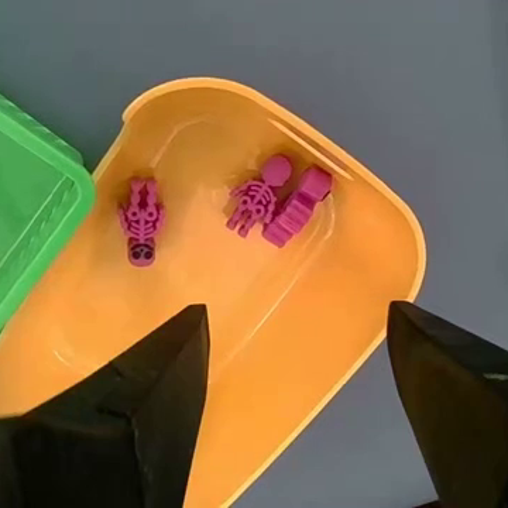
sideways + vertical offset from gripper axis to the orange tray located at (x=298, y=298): 0.3 inches right; 1.3 inches down
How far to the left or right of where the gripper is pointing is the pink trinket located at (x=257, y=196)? 0.3 inches left
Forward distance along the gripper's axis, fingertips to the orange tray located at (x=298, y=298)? ~3.2 inches
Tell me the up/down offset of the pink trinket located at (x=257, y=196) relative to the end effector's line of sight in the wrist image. 0.5 inches up
